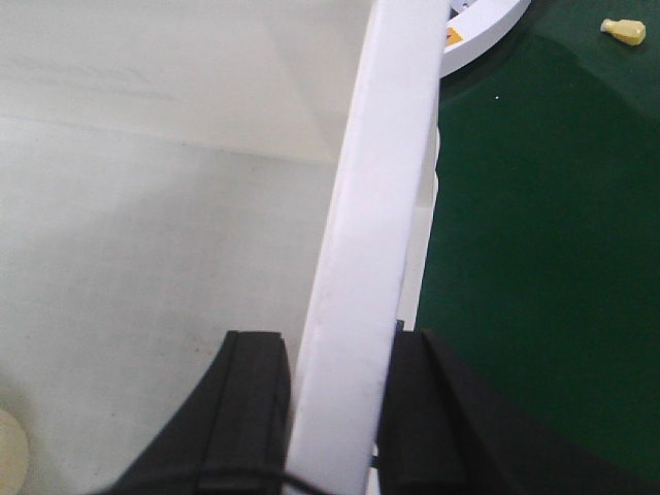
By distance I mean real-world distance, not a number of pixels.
point [167, 31] / point [333, 474] distance	0.203 m
camera range to point [333, 474]	0.086 m
point [167, 31] range from camera	0.225 m
depth at point [352, 127]	0.110 m
